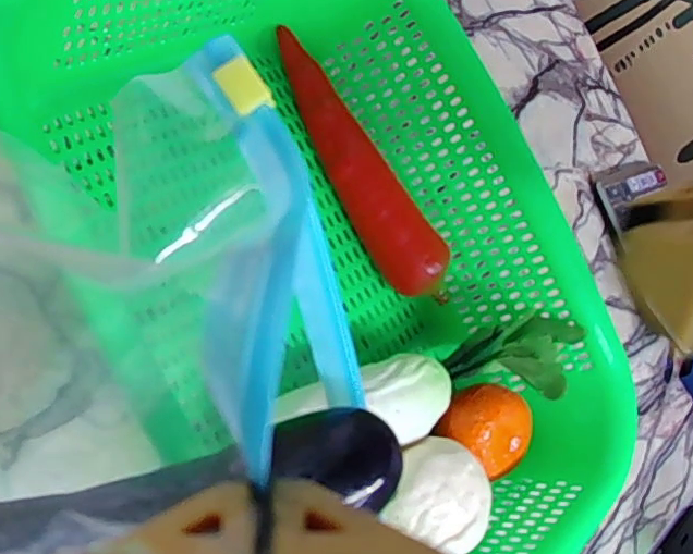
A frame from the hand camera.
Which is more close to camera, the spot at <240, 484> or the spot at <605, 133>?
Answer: spot at <240, 484>
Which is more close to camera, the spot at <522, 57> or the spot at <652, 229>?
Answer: spot at <652, 229>
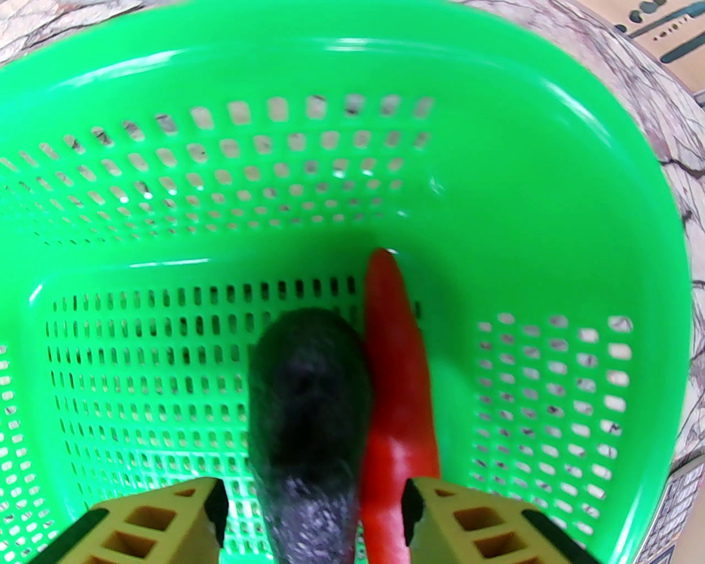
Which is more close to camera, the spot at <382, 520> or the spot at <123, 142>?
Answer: spot at <123, 142>
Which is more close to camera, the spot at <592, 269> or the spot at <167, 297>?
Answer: spot at <592, 269>
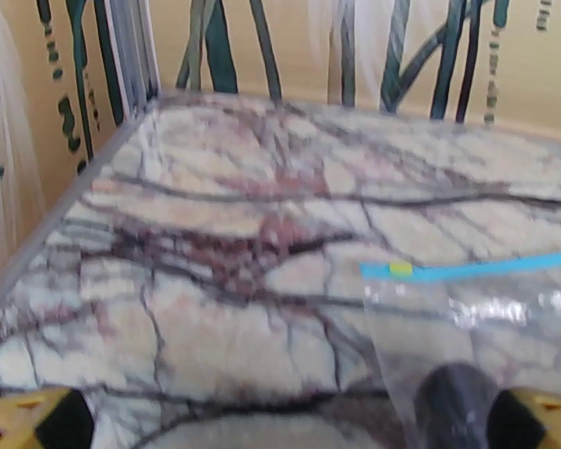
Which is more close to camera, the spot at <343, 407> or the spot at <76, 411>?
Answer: spot at <76, 411>
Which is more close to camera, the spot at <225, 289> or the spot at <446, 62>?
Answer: spot at <225, 289>
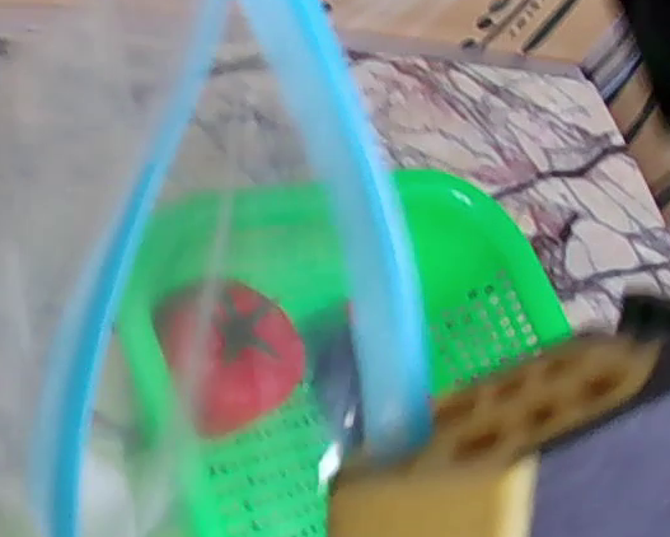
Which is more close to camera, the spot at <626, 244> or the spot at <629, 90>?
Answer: spot at <626, 244>
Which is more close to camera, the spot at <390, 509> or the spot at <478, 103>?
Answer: spot at <390, 509>
